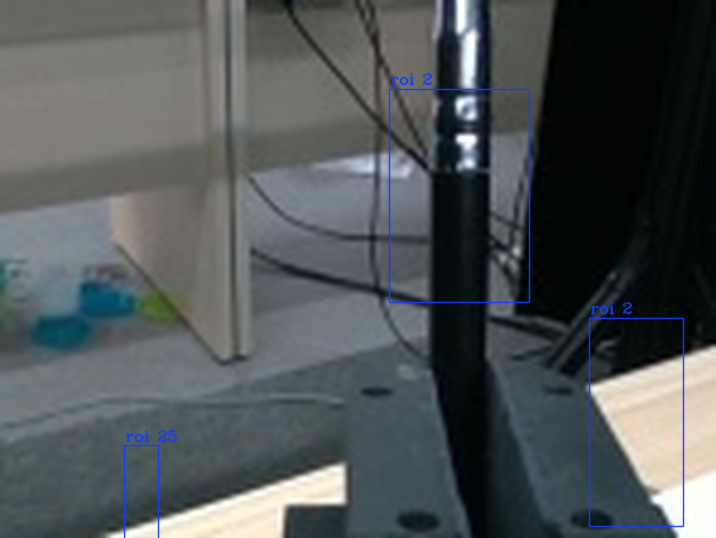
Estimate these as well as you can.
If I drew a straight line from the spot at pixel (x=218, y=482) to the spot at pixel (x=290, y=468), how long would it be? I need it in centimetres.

Approximately 11 centimetres

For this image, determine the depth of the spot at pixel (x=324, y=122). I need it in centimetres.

Approximately 170 centimetres

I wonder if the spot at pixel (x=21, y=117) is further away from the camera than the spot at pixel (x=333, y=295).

No

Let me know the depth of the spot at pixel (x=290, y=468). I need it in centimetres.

Approximately 154 centimetres

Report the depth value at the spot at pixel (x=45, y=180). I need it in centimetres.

Approximately 151 centimetres

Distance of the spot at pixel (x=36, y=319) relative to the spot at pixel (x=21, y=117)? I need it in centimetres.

Approximately 55 centimetres

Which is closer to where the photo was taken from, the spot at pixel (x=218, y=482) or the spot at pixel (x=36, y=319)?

The spot at pixel (x=218, y=482)

